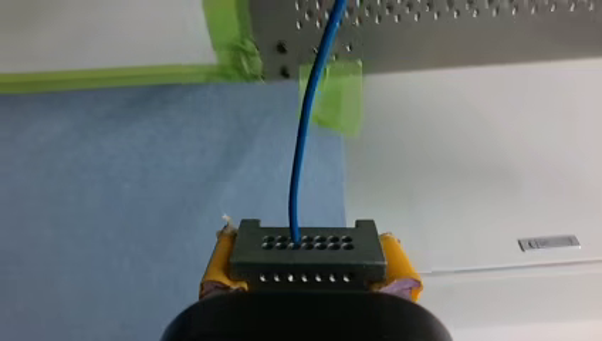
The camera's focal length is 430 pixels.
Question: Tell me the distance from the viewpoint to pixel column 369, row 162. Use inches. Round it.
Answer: approximately 32 inches

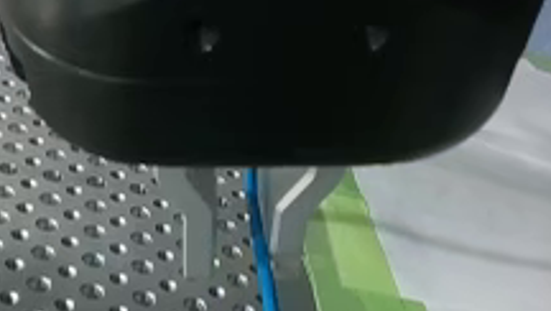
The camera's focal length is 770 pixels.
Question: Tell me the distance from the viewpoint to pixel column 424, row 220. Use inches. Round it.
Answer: approximately 16 inches

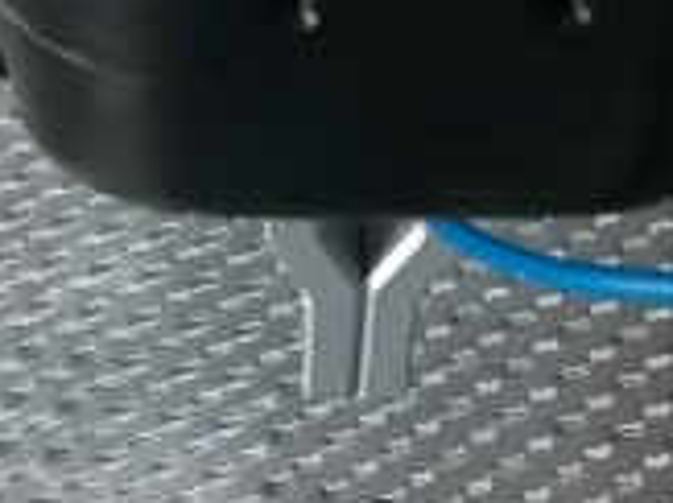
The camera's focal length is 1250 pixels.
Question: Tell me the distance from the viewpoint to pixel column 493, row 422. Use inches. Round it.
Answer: approximately 18 inches

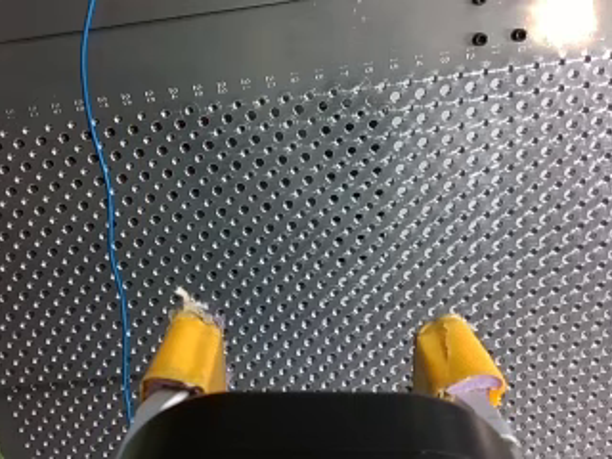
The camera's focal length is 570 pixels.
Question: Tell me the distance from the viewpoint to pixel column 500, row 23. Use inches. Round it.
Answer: approximately 18 inches

